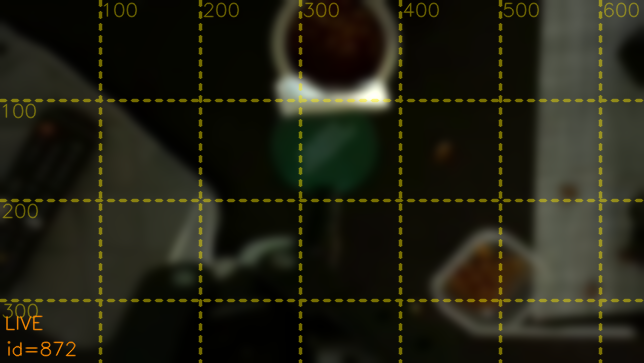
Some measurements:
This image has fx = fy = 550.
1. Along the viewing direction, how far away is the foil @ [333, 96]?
37.1 cm
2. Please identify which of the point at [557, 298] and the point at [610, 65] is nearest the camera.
the point at [610, 65]
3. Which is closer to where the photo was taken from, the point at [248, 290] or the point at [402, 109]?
the point at [248, 290]
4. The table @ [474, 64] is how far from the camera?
43.8 cm
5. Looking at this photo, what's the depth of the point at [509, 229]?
49.4 cm
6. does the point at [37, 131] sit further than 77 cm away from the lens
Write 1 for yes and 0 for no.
0
